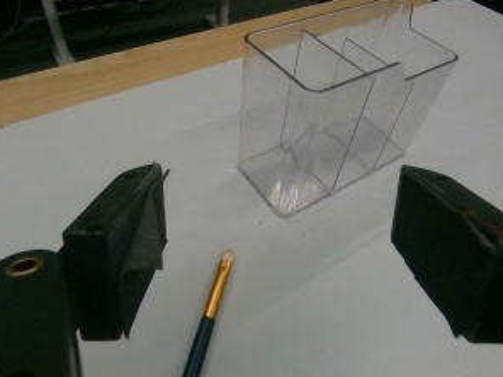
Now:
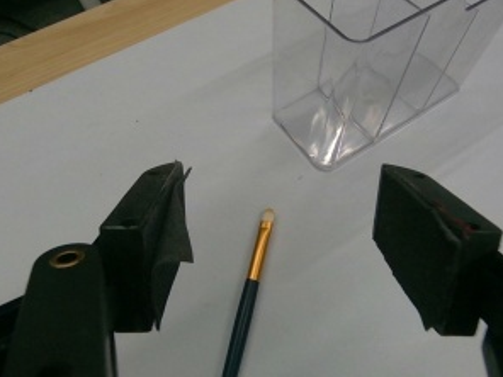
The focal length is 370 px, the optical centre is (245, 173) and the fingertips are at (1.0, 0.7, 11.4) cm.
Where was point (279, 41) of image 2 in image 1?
[247, 103]
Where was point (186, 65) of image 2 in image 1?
[159, 117]
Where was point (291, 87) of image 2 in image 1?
[256, 142]
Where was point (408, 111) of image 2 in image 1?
[360, 169]
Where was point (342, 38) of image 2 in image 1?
[303, 89]
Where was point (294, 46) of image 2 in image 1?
[261, 108]
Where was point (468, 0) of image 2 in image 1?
[405, 73]
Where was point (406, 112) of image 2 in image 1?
[359, 171]
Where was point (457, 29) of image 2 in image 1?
[399, 97]
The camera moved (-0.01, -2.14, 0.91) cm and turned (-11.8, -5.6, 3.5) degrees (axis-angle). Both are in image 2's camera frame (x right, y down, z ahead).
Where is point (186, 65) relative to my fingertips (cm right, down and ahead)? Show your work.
Match in image 1: (159, 117)
Lens distortion: small
Corrected for the turn = (159, 117) rotated by (11.8, 5.6, -3.5) degrees = (187, 42)
Disparity in y = 42 - 65 = -23 px
Pixels from centre = 42 - 173 = -131 px
Depth = (focal length * move down - pixels from centre * move ahead) / disparity = (370 * (-2.14) - (-131) * 0.91) / (-23) = (-791.8 - (-119.21)) / (-23) = -672.59 / (-23) = 29.2 cm
Right of the camera = (x - centre x) * depth / focal length = (186 - 245) * 29.2 / 370 = -4.7 cm
Down from the camera = (y - centre y) * depth / focal length = (65 - 173) * 29.2 / 370 = -8.5 cm
Offset = (right, down, depth) - fingertips = (-4.7, -8.5, 29.2) - (1.0, 0.7, 11.4) = (-5.7, -9.2, 17.8) cm
Is that point where the fingertips would close? no
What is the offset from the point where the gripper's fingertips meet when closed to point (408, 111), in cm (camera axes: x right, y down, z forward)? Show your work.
Match in image 1: (360, 169)
Lens distortion: small
Corrected for the turn = (360, 169) rotated by (11.8, 5.6, -3.5) degrees = (402, 81)
Disparity in y = 81 - 111 = -30 px
Pixels from centre = 81 - 173 = -92 px
Depth = (focal length * move down - pixels from centre * move ahead) / disparity = (370 * (-2.14) - (-92) * 0.91) / (-30) = (-791.8 - (-83.72)) / (-30) = -708.08 / (-30) = 23.6 cm
Right of the camera = (x - centre x) * depth / focal length = (408 - 245) * 23.6 / 370 = 10.4 cm
Down from the camera = (y - centre y) * depth / focal length = (111 - 173) * 23.6 / 370 = -4.0 cm
Offset = (right, down, depth) - fingertips = (10.4, -4.0, 23.6) - (1.0, 0.7, 11.4) = (9.4, -4.7, 12.2) cm
Is that point where the fingertips would close? no
